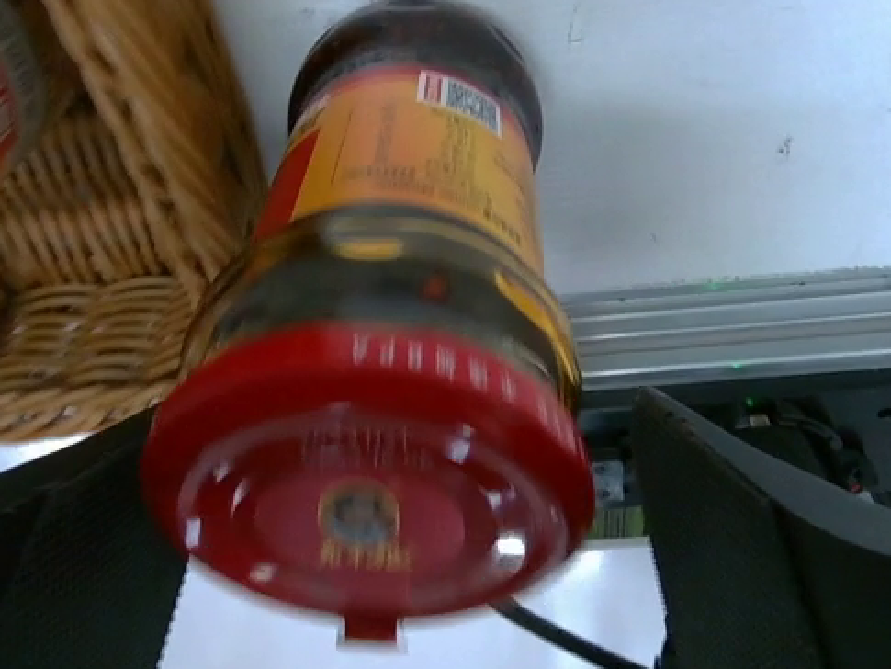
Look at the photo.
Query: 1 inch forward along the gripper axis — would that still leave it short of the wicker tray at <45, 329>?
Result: yes
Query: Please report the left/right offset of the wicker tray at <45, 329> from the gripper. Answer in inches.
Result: left 4.8 inches
